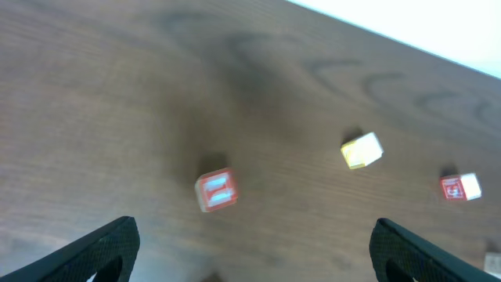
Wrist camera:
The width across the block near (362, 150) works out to 0.04 m.
